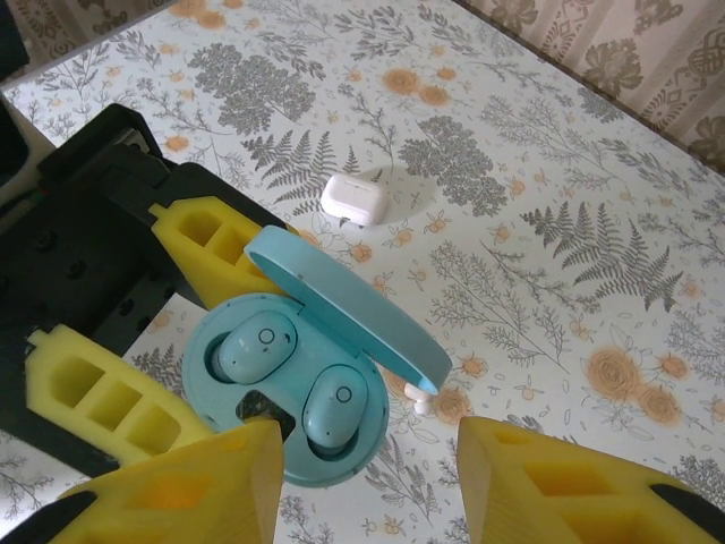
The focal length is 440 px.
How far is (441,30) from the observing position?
0.539 metres

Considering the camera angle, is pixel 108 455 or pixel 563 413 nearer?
pixel 108 455

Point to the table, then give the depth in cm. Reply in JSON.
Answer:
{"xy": [544, 227], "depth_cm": 42.8}

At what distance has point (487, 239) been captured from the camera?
419 mm

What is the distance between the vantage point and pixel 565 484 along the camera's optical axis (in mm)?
72

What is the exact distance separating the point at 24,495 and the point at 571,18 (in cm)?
67.5

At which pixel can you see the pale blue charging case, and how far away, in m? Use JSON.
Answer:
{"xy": [323, 467], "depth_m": 0.114}

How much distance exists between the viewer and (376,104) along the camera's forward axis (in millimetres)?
482

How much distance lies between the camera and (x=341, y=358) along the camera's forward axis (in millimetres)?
123

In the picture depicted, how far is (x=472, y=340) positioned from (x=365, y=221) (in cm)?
14.2

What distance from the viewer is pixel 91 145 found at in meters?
0.137

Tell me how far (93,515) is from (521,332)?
1.203 feet

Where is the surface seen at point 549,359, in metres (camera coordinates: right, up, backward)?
(0.156, -0.075, -0.374)

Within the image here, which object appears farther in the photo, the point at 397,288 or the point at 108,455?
the point at 397,288

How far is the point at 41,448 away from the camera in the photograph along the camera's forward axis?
0.105 meters

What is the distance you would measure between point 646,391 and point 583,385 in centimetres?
5.3

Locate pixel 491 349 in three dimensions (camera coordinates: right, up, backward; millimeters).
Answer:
(106, -66, -374)

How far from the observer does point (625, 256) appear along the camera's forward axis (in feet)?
1.375

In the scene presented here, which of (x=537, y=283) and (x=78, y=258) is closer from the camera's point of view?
(x=78, y=258)
